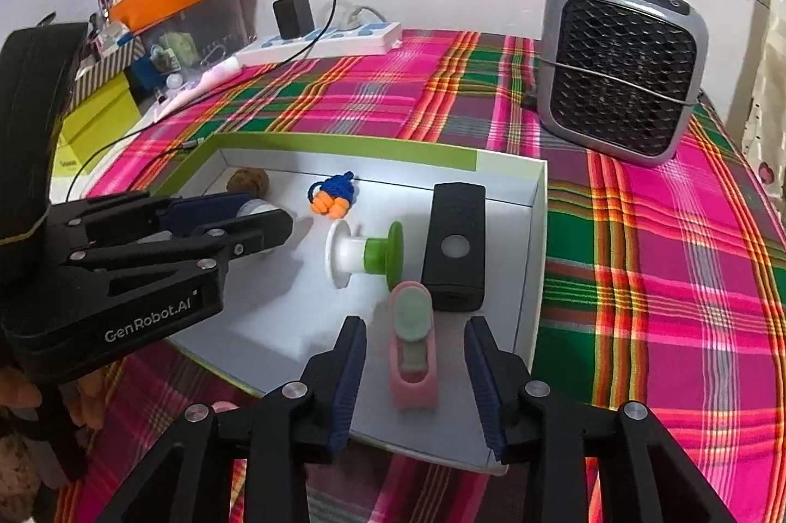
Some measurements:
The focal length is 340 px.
Which way, right or left, is the wrong direction to pan the camera to centre the grey fan heater at pixel (x=624, y=47)?
left

Is there more horizontal room between the grey fan heater at pixel (x=624, y=47) and the right edge of the photo than between it and the left edge?
no

